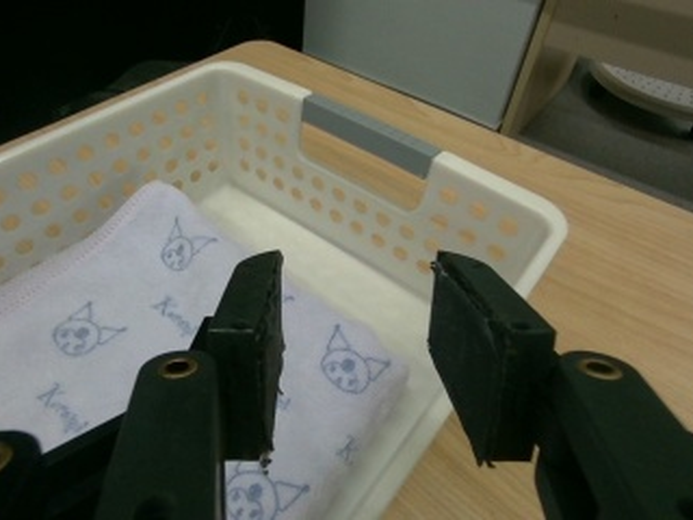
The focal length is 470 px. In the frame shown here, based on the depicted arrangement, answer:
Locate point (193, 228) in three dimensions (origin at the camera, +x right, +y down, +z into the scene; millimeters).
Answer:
(-79, -16, 239)

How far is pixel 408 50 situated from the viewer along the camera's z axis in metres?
1.35

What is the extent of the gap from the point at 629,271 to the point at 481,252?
0.13m

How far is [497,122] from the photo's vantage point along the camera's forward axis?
4.474ft

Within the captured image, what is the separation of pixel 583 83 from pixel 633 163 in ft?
1.58

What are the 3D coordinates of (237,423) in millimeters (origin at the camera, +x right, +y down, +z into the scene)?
(-17, 26, 73)

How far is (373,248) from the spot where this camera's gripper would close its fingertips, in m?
0.15

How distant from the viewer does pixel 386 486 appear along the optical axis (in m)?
0.12

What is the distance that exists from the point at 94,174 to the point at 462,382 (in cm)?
22.0

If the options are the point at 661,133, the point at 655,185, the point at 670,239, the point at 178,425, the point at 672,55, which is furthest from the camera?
the point at 661,133

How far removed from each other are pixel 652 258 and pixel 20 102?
3.260 feet

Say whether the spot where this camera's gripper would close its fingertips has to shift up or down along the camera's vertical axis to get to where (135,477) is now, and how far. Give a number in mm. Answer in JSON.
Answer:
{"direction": "down", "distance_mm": 17}

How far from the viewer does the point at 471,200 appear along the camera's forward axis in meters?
0.21

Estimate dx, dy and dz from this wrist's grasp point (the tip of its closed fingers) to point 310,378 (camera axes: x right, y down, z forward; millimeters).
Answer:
(-17, 43, 83)

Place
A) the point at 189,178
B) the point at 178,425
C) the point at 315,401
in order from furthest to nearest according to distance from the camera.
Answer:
the point at 189,178, the point at 315,401, the point at 178,425

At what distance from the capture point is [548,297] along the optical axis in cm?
27.4

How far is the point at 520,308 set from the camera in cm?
7.8

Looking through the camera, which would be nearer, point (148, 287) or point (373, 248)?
point (148, 287)

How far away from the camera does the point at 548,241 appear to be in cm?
18.5

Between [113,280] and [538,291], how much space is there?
0.757 feet

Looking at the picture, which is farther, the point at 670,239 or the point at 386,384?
the point at 670,239

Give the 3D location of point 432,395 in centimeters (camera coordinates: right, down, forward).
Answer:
(4.0, 6.3, 22.3)

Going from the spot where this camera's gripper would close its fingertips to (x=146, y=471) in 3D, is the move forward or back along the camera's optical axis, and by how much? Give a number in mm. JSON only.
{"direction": "back", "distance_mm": 64}

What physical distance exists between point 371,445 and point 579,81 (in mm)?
1881

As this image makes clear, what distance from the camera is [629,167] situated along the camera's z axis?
4.542 ft

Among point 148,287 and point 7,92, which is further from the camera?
point 7,92

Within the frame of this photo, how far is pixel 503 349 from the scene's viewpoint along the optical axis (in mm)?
72
